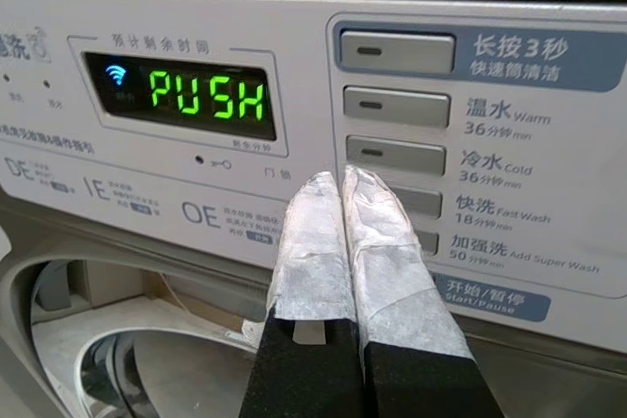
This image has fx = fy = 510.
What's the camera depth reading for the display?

Depth: 17.6 centimeters.

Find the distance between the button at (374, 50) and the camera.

13.4 centimeters from the camera.

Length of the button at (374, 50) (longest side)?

Maybe 2.9 centimeters.

